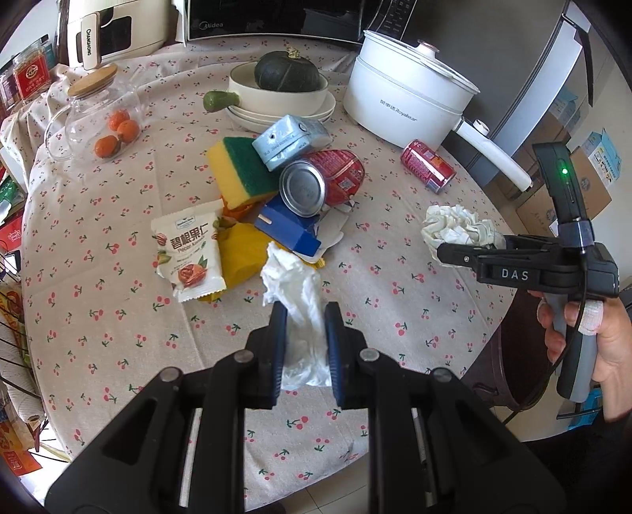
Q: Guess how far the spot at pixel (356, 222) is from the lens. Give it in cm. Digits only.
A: 27.2
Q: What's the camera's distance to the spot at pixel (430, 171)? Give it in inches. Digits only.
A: 12.5
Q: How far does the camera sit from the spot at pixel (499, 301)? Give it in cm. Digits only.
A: 25.8
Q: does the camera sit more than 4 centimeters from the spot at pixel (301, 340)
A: yes
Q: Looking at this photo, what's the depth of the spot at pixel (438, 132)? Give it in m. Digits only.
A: 0.340
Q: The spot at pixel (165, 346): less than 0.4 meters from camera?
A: yes
